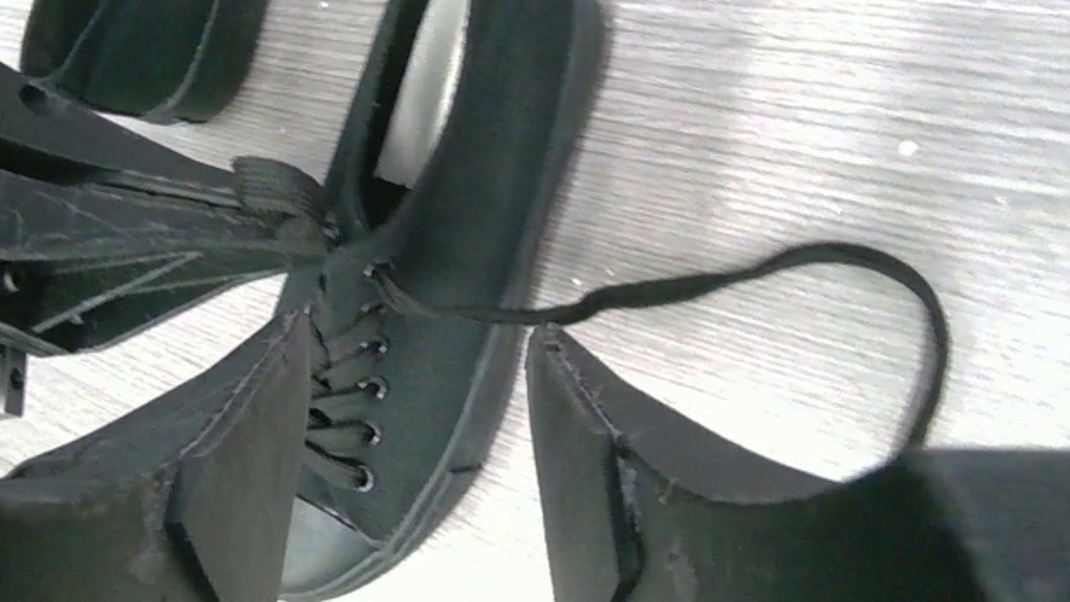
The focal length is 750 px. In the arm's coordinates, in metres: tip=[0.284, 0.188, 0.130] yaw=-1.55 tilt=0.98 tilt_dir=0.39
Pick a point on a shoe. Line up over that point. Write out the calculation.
Shoe: pixel (413, 374)
Where the gripper would land: (588, 303)
Offset right in the image ≈ -0.044 m
Offset up in the image ≈ -0.022 m
Image right, in the arm's axes = (cos(yaw), sin(yaw)) = (cos(-1.55), sin(-1.55)) = (0.021, -1.000)
Image up, in the arm's axes = (-sin(yaw), cos(yaw)) = (1.000, 0.021)
Move = offset right × image right + offset up × image up = -0.044 × (0.021, -1.000) + (-0.022) × (1.000, 0.021) = (-0.023, 0.044) m
New position = tip + move = (0.284, 0.188) + (-0.023, 0.044) = (0.261, 0.232) m
Length of the move = √((-0.023)² + 0.044²) = 0.050 m
Lined up to begin with (within 0.02 m)? 0.050 ≥ 0.02, so no
